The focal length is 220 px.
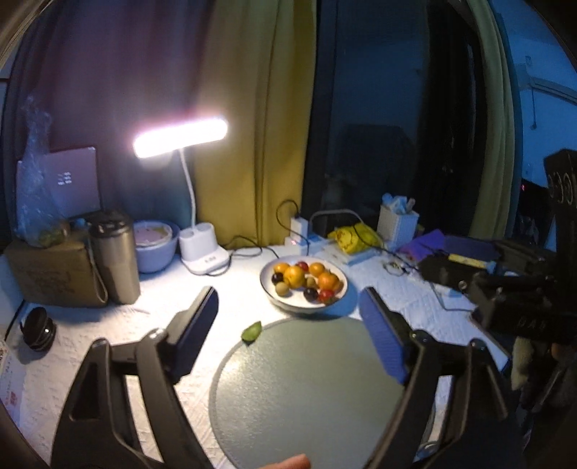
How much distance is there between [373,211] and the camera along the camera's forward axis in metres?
0.841

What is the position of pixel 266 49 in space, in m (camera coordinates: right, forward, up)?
(-0.043, 0.352, 0.394)

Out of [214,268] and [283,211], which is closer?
[214,268]

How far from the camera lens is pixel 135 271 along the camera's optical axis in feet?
1.084

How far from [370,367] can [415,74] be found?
110.3 cm

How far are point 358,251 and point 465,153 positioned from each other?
0.862 meters

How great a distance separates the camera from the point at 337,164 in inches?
26.20

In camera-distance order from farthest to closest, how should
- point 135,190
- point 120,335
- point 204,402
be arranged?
point 135,190 > point 120,335 > point 204,402

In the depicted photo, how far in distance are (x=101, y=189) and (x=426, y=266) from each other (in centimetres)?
59.5

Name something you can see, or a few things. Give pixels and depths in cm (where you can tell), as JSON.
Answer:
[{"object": "cardboard box", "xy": [47, 274]}, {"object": "metal flask", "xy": [115, 256], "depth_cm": 28.0}, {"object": "green leaf", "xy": [251, 331], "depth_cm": 32.8}, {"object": "lit desk lamp", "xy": [180, 137], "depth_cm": 28.9}, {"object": "lilac bowl", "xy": [155, 249], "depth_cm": 38.4}, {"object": "white bowl", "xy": [287, 306], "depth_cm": 36.1}]

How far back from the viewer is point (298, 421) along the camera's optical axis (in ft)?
0.629

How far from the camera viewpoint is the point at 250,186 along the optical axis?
19.53 inches

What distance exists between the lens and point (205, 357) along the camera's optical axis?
269 mm

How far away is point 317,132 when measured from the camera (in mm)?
574

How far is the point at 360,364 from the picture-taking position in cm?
27.5

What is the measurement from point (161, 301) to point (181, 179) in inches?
9.94

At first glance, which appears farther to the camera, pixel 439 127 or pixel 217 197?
pixel 439 127

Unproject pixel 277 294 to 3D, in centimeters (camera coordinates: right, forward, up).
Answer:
(-1.9, 41.1, -11.7)
